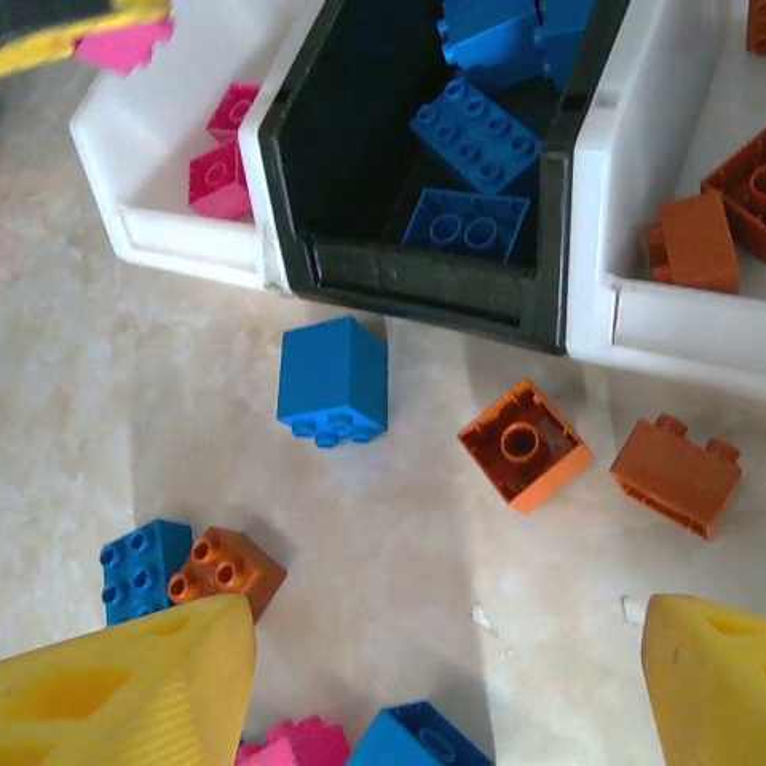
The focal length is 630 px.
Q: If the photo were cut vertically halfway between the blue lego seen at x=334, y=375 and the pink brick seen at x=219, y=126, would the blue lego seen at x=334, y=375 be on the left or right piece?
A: right
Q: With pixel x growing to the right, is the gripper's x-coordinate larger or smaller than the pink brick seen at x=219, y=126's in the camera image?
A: larger
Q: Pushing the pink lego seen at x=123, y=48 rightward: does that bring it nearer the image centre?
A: yes
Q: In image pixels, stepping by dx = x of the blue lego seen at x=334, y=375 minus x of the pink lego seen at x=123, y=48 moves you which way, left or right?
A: right
